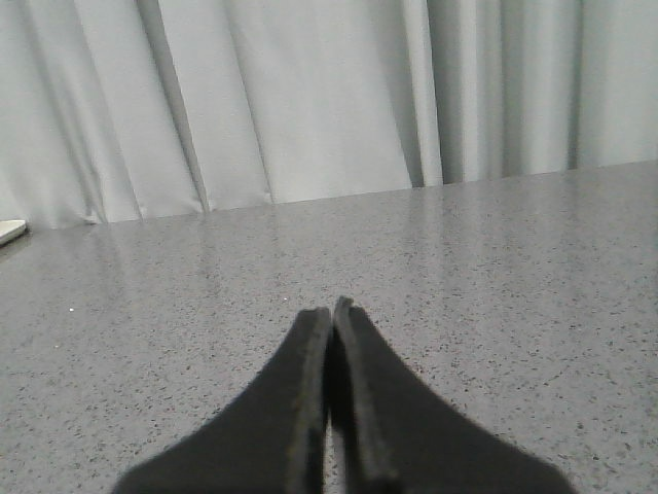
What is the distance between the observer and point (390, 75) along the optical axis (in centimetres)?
65.9

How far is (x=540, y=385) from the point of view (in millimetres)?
264

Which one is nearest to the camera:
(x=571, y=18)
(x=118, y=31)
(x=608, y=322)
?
(x=608, y=322)

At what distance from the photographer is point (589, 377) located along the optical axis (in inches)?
10.50

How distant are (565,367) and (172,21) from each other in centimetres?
56.7

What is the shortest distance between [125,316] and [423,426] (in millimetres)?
383

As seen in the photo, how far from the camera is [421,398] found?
7.8 cm

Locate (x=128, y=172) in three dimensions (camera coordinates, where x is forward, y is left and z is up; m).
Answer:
(0.684, 0.272, 0.070)

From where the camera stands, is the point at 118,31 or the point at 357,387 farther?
the point at 118,31

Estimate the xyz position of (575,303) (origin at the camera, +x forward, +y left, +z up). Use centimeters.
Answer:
(34.2, -16.5, -5.3)

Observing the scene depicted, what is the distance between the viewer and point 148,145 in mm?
666

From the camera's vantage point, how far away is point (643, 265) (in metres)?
0.386

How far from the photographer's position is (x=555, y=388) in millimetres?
261

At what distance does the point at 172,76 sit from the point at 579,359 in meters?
0.561

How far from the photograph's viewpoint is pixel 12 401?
308 mm

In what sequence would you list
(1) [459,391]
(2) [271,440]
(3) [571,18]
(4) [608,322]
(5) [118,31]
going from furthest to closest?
1. (3) [571,18]
2. (5) [118,31]
3. (4) [608,322]
4. (1) [459,391]
5. (2) [271,440]

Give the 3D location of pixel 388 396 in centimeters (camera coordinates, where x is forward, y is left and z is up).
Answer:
(7.8, -0.9, -2.7)

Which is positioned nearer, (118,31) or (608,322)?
(608,322)

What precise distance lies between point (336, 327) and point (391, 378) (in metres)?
0.029

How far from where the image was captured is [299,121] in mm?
673

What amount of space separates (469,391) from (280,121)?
0.488 meters

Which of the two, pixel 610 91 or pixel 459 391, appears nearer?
pixel 459 391

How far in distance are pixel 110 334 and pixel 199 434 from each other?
34.7cm
